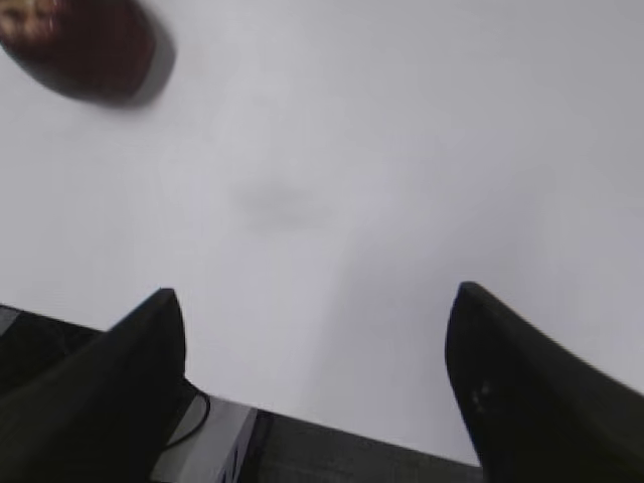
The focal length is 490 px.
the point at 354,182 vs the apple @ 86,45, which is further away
The point at 354,182.

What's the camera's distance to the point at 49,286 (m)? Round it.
Approx. 0.33 metres.

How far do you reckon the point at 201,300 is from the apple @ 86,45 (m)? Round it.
Approx. 0.16 metres.

